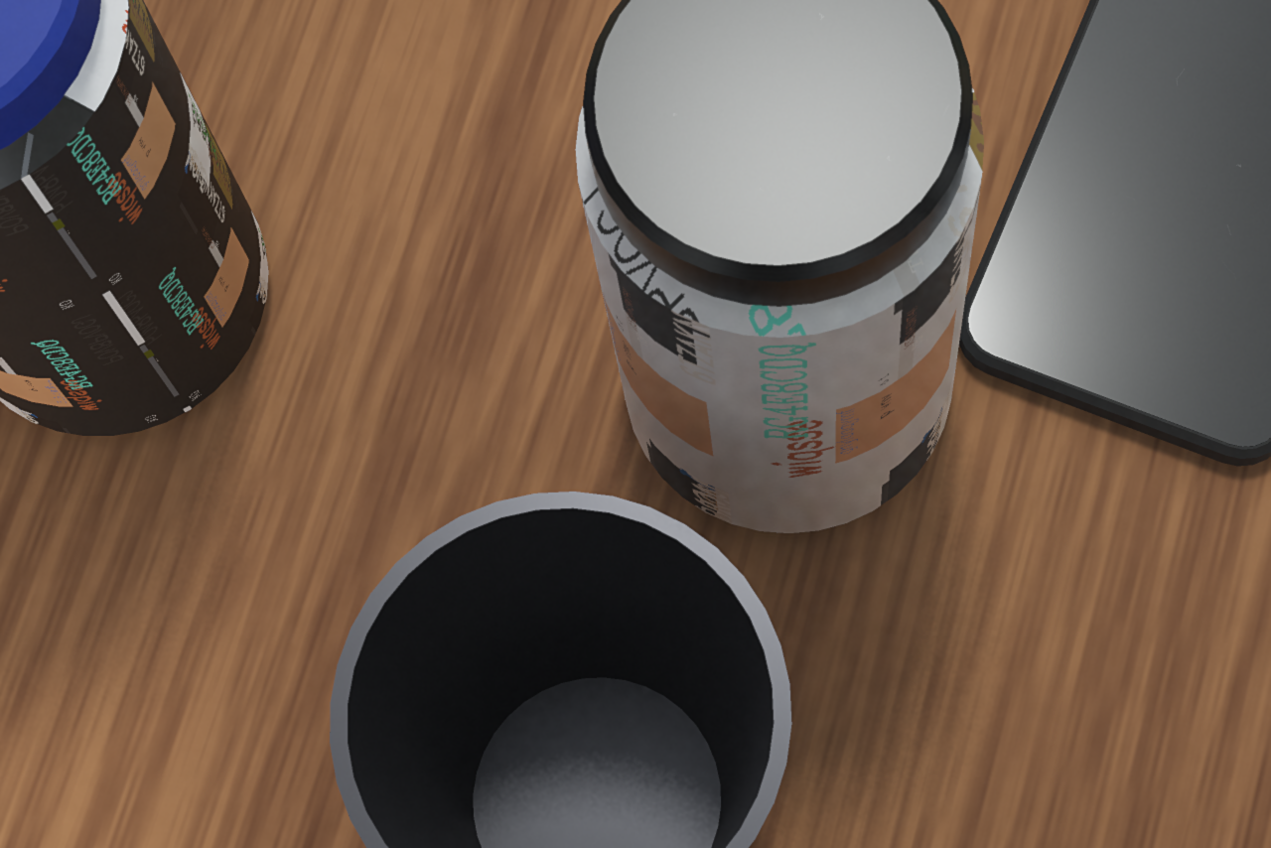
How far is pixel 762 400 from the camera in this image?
0.47m

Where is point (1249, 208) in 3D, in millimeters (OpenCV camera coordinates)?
(127, -45, 565)

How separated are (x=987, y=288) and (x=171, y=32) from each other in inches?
7.42

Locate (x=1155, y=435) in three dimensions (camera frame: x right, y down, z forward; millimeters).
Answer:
(106, 2, 557)

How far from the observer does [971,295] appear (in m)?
0.56

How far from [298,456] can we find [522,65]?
9.9 cm

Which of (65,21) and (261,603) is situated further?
(261,603)

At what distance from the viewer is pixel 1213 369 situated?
55.5 cm

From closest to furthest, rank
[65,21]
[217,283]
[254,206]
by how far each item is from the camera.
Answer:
1. [65,21]
2. [217,283]
3. [254,206]

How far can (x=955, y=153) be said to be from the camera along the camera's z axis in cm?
43.0

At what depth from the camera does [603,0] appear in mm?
599

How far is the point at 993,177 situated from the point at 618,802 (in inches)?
6.10

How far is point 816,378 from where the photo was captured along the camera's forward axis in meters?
0.46

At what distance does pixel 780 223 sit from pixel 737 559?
0.14 metres

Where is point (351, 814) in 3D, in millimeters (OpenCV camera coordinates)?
(-48, 66, 461)

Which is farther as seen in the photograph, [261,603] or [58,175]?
[261,603]

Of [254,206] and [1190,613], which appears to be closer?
[1190,613]

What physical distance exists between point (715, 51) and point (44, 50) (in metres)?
0.11

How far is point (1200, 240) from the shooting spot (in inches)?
22.19

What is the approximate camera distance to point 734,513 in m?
0.55

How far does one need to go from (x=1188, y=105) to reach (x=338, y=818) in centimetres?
22.9

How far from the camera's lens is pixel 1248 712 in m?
0.54

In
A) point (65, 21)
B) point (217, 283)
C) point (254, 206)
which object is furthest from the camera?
point (254, 206)
